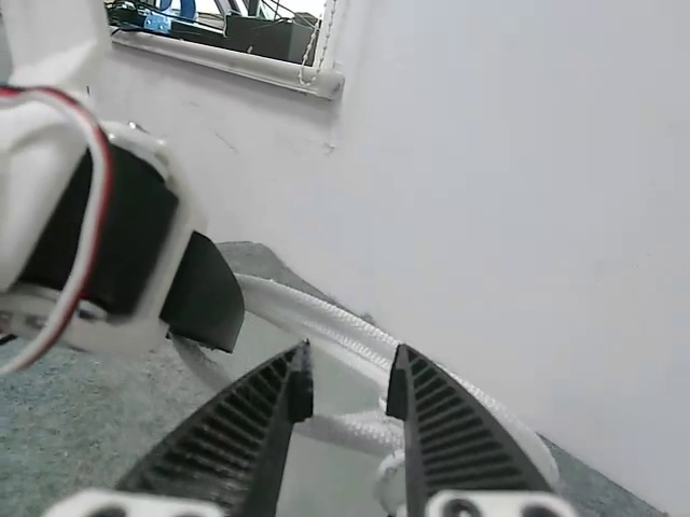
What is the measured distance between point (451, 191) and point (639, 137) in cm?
17.2

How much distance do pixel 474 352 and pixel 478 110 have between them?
0.805ft

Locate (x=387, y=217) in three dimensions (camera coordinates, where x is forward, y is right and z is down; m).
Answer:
(0.562, 0.038, -0.049)

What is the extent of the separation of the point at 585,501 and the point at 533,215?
9.41 inches

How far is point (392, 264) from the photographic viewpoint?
55.8 centimetres

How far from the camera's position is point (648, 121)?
0.392 metres

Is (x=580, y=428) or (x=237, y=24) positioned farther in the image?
(x=237, y=24)

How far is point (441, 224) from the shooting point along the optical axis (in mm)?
512

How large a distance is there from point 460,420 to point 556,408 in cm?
41.0

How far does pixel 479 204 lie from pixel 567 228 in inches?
3.42

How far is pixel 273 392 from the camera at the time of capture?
106 millimetres

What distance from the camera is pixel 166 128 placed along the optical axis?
0.897 metres

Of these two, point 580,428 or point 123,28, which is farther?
point 123,28

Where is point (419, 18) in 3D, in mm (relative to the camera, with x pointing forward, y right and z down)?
(522, 70, -257)

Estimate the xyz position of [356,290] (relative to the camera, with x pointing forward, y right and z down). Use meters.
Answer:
(0.597, 0.002, 0.038)

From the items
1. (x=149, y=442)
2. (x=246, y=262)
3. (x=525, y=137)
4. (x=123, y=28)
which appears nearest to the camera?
(x=149, y=442)

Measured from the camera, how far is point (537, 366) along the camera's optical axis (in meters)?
0.460

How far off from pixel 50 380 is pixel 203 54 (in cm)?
58.5

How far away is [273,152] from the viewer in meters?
0.693

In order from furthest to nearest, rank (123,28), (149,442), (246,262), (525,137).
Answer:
1. (123,28)
2. (246,262)
3. (525,137)
4. (149,442)

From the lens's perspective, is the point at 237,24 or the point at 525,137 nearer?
the point at 525,137

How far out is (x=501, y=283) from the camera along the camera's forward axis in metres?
0.472

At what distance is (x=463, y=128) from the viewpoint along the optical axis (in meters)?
0.498
